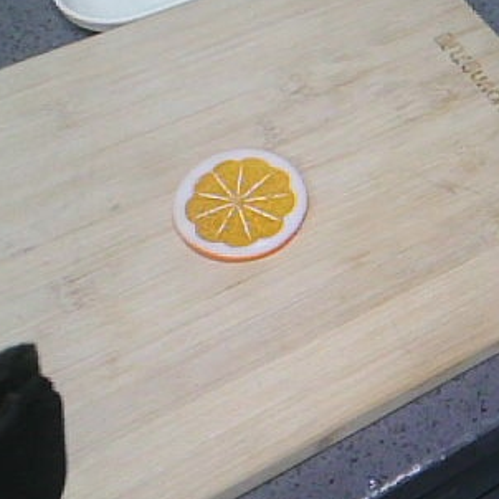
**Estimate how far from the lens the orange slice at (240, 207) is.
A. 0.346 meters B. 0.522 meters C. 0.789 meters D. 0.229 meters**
A. 0.346 meters

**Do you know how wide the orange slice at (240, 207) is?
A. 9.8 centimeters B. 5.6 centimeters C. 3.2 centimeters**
B. 5.6 centimeters

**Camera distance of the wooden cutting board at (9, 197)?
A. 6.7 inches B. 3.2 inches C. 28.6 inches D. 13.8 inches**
D. 13.8 inches

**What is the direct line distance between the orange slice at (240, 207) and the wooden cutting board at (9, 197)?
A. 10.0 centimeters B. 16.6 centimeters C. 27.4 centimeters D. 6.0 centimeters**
A. 10.0 centimeters

